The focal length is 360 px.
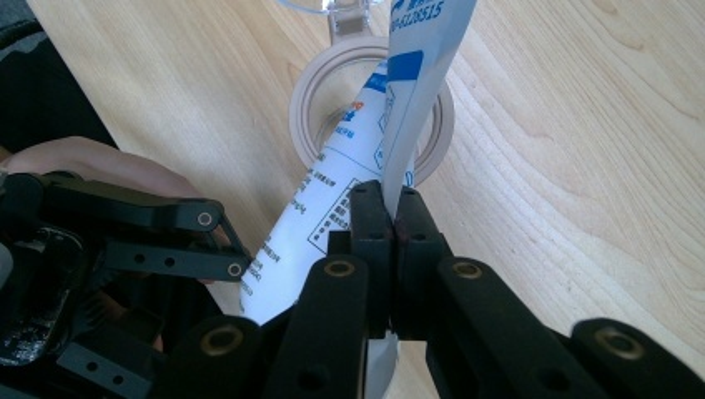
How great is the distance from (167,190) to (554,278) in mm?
253

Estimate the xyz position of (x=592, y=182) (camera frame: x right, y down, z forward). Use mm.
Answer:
(174, -13, 259)

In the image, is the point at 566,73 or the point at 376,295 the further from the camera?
the point at 566,73

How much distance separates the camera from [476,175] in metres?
0.261

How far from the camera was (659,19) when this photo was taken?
0.266m

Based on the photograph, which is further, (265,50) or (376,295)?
(265,50)

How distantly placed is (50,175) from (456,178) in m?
0.226

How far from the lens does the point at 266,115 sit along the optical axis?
26.6 centimetres

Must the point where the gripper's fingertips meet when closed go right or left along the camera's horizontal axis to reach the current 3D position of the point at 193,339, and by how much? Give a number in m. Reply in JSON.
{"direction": "left", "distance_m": 0.034}

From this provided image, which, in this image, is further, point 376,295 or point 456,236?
point 456,236

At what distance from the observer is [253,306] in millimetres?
125

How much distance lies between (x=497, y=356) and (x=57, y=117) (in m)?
0.383

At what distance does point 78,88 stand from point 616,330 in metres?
0.383

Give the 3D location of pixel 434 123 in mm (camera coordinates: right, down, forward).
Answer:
(40, -36, 174)

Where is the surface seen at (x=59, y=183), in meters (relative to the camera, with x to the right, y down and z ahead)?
(-0.100, -0.005, 0.123)

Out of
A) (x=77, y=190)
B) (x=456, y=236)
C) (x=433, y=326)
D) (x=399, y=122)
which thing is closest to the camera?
(x=433, y=326)

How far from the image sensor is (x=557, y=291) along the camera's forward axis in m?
0.254

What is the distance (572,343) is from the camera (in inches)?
2.30

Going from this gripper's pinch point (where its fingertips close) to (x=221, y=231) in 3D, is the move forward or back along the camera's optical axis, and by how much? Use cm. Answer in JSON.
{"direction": "forward", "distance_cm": 3.1}

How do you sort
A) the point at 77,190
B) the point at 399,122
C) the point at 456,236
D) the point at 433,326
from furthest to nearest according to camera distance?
the point at 456,236 → the point at 77,190 → the point at 399,122 → the point at 433,326

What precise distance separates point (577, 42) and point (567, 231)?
5.54 inches

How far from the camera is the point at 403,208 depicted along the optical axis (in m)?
0.097

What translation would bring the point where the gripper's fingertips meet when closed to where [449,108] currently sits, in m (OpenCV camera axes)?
(0.038, -0.050, 0.060)

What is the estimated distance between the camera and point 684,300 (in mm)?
253

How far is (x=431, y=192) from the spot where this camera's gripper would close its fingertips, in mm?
156

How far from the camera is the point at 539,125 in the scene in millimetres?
262
